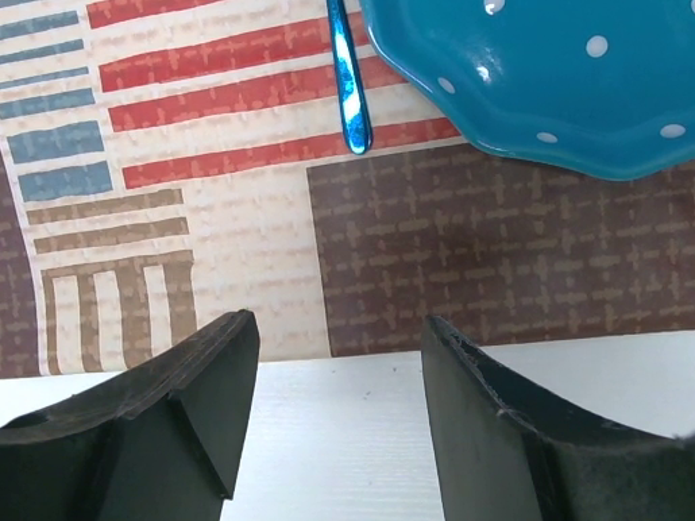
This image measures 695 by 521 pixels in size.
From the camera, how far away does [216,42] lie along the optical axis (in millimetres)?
216

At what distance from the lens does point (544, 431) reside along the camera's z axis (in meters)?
0.07

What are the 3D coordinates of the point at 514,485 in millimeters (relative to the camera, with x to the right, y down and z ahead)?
(21, 28, 66)

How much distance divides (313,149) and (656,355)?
0.555 feet

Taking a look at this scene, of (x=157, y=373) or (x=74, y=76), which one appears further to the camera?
(x=74, y=76)

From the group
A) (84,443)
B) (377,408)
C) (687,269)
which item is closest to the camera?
(84,443)

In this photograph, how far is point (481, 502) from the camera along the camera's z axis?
8.5cm

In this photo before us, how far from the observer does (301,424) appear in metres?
0.25

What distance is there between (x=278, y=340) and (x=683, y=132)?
180 millimetres

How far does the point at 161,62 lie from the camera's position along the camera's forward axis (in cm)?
22.0

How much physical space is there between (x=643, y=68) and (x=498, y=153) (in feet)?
0.20

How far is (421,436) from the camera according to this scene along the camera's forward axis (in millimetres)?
245

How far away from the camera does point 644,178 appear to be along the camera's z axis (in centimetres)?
20.7

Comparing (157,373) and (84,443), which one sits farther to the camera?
(157,373)

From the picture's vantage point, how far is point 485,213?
0.717 ft

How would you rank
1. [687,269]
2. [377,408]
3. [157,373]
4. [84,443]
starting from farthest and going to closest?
[377,408] → [687,269] → [157,373] → [84,443]

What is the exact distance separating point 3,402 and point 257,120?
0.20 metres

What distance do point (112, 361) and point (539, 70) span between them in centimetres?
22.4

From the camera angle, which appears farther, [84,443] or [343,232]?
[343,232]

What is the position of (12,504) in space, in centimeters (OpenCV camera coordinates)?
(-3.4, 2.5, 5.3)

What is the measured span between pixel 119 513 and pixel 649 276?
0.21 metres

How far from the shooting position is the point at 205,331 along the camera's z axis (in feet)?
0.41

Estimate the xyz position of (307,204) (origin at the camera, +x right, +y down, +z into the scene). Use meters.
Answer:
(-0.017, -0.024, 0.227)
